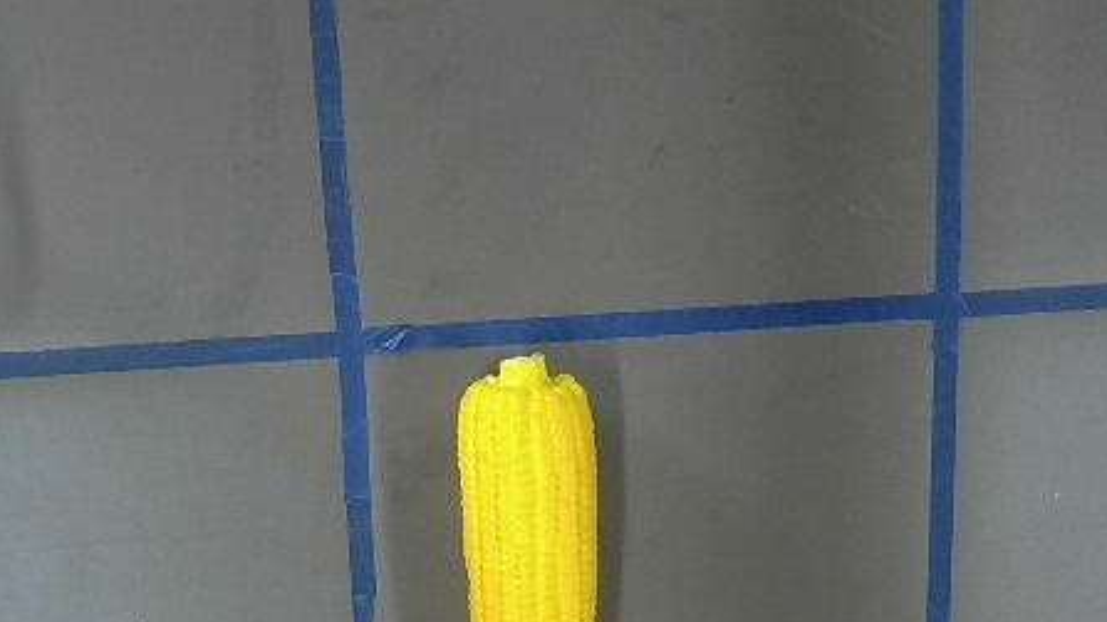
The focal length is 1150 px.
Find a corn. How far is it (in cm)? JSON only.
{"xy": [528, 439], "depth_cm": 41.9}
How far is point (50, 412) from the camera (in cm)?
44.8
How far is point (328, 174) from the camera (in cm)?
43.7
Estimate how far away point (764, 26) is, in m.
0.435
